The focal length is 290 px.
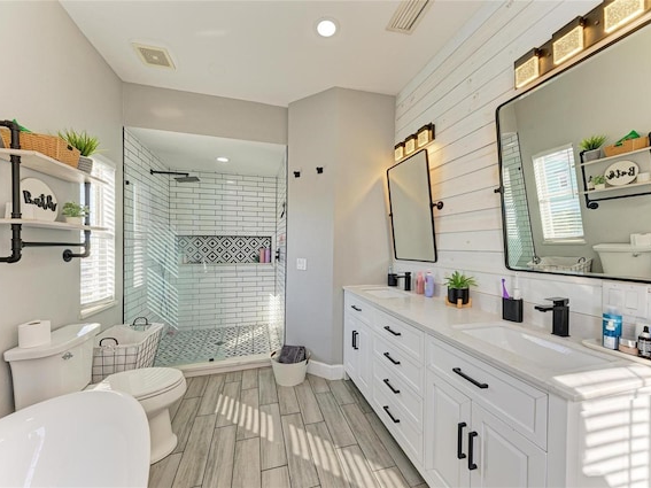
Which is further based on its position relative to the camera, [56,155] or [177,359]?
[177,359]

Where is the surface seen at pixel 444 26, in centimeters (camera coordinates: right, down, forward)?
(84, -152, 203)

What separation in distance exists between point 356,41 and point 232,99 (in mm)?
1482

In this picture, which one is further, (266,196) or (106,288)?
(266,196)

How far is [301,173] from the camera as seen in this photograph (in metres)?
3.02

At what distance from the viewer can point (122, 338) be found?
7.94 ft

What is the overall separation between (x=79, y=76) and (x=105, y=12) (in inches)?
19.2

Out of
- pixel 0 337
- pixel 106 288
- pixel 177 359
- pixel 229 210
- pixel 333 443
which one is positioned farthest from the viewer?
pixel 229 210

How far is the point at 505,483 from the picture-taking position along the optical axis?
1.04 metres

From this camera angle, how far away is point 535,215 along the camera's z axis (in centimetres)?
153

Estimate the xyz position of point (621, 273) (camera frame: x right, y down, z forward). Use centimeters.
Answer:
(119, 12, 117)

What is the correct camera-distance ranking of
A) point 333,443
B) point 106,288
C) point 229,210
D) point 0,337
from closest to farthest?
point 0,337, point 333,443, point 106,288, point 229,210

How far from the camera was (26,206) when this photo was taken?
1.52m

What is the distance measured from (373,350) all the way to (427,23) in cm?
234

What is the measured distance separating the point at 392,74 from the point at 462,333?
7.57 ft

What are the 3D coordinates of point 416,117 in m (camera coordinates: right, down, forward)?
(0.82, -1.14, 2.63)

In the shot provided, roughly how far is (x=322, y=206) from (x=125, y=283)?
2.05 metres

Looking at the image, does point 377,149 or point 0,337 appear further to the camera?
point 377,149

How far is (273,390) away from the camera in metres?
2.60

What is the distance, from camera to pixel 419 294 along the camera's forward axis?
243 centimetres

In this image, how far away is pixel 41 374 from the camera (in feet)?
4.81

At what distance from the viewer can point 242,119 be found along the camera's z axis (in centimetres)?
307

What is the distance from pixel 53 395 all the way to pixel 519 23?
317cm
